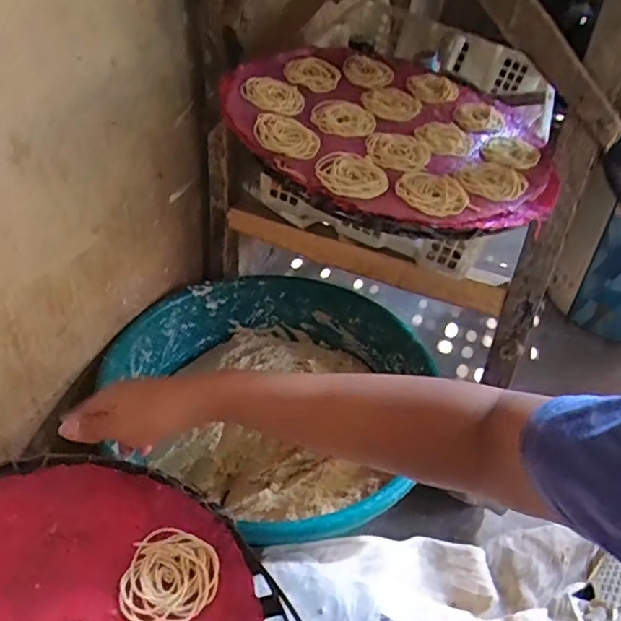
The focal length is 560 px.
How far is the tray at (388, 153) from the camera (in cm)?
61.4
